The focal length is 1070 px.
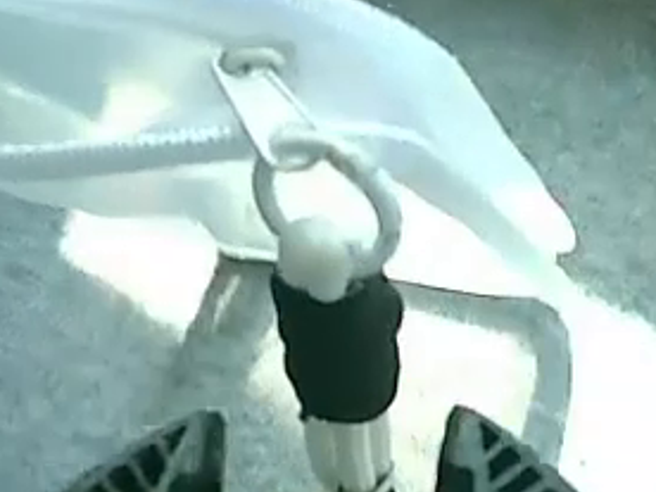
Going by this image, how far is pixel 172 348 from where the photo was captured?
13.47 inches

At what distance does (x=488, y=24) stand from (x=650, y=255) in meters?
0.144

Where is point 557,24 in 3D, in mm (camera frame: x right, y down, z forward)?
(95, -92, 449)

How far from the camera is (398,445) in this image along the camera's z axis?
309mm

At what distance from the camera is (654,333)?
33.0cm

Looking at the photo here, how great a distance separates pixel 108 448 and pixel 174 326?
0.048 meters

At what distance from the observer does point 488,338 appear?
33.4cm

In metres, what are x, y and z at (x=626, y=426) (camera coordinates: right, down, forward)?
(0.084, 0.051, 0.307)

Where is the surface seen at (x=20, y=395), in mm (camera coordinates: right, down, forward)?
(-96, 47, 334)

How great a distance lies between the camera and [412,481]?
0.300 m

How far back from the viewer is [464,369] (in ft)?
1.069

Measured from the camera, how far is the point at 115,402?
0.328 meters

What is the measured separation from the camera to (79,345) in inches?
13.65

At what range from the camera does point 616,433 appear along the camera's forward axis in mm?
305
